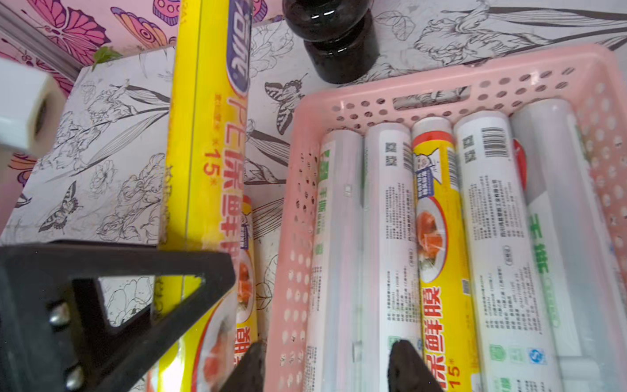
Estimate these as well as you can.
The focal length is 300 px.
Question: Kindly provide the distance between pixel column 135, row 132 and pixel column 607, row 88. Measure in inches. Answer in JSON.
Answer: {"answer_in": 23.8}

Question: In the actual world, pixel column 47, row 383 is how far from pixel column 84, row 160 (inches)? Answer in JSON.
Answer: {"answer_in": 22.3}

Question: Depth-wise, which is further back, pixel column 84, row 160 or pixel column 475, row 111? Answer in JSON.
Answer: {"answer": "pixel column 84, row 160"}

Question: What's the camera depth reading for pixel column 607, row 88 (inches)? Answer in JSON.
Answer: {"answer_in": 8.0}

